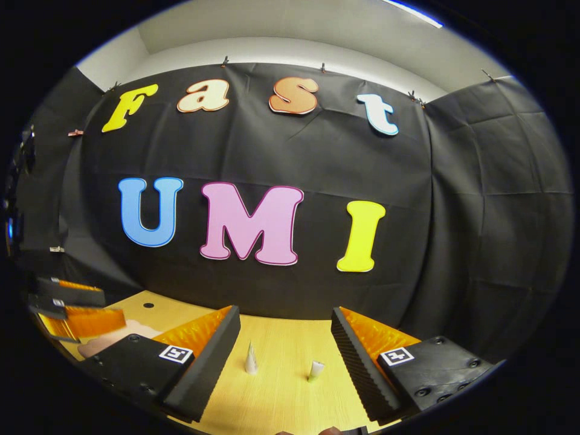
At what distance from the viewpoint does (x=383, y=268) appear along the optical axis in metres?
0.736

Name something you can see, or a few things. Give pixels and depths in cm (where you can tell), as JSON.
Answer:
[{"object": "cone-topped tube", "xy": [251, 359], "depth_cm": 35.3}, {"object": "short tube", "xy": [315, 370]}]

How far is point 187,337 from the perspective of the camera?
0.079 m

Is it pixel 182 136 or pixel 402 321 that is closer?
pixel 182 136

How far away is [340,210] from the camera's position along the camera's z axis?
0.702 metres

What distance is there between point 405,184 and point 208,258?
0.887 m

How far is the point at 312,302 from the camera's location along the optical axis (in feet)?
2.382

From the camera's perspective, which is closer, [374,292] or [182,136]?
[182,136]

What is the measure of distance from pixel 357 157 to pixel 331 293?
639 millimetres

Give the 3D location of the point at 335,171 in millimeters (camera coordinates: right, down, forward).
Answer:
(173, -199, 699)

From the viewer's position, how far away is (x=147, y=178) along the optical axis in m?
0.607

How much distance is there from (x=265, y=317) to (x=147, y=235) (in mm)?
645

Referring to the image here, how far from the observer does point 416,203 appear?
74.7 centimetres

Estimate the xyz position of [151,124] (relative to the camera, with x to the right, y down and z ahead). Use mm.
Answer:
(-606, -474, 589)

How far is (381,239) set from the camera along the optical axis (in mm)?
727

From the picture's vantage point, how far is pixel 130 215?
601 millimetres

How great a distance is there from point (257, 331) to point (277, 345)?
0.378 feet
